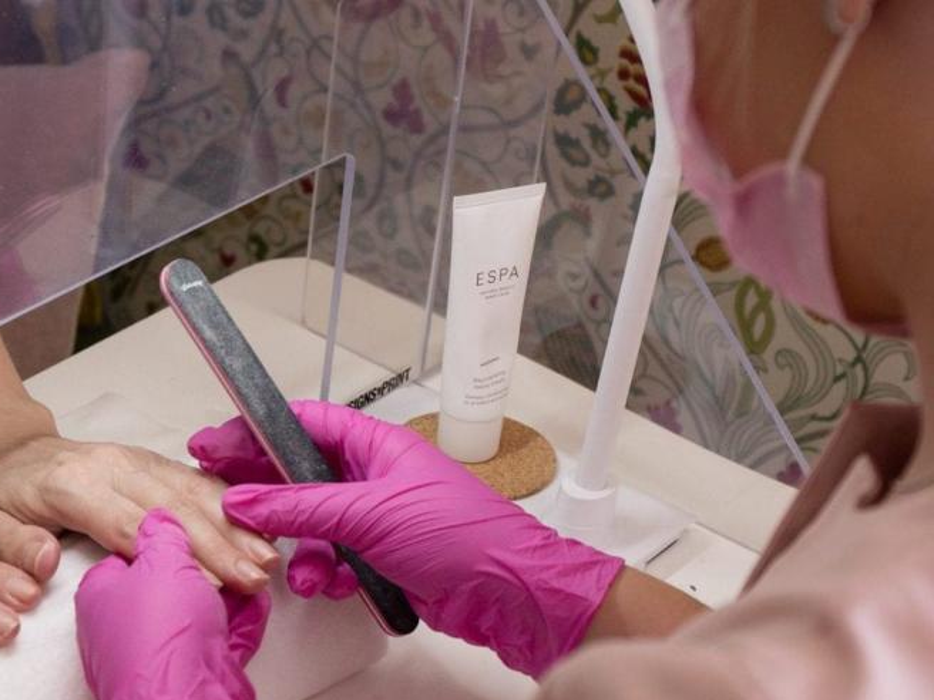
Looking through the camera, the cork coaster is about 112.0 cm away.
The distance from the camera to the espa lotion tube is 108.0 cm.
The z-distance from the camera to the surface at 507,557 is 95.0 cm.
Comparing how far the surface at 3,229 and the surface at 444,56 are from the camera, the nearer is the surface at 3,229.
